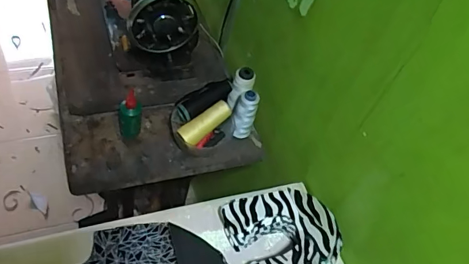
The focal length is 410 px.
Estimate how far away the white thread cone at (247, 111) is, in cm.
80.6
